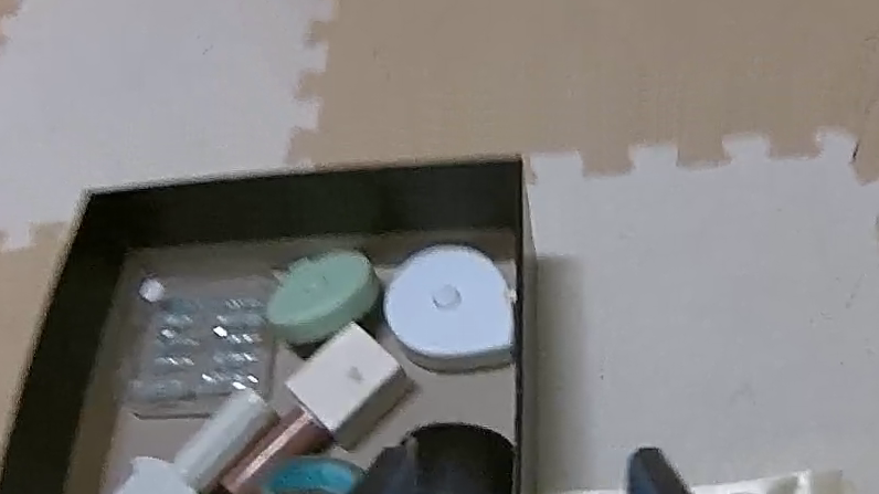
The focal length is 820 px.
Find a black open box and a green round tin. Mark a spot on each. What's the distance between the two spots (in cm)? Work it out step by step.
Black open box: at (45, 346), depth: about 29.5 cm
Green round tin: at (322, 298), depth: about 33.3 cm
Gap across the image: about 11.5 cm
Depth gap = 33.3 - 29.5 = 3.8 cm
Distance = sqrt(gap across the image^2 + depth gap^2) = sqrt(11.5^2 + 3.8^2) = 12.1 cm
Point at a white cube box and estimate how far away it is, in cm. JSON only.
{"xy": [343, 387], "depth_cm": 31.5}
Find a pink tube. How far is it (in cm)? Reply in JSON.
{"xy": [275, 447], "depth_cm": 30.6}
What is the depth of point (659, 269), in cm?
36.1
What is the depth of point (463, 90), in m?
0.437
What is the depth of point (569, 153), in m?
0.404
